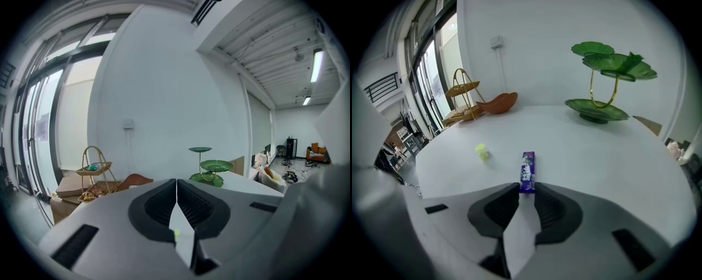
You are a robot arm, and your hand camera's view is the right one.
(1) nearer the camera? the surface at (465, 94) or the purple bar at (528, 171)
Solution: The purple bar at (528, 171).
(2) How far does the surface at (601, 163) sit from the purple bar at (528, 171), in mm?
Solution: Roughly 139 millimetres.
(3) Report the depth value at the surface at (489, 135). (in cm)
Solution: Roughly 26.1 centimetres.
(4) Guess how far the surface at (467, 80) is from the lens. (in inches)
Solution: Roughly 21.2 inches.
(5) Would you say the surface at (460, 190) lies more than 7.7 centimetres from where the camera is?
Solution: Yes.
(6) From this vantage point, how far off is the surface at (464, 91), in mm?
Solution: Roughly 384 millimetres.
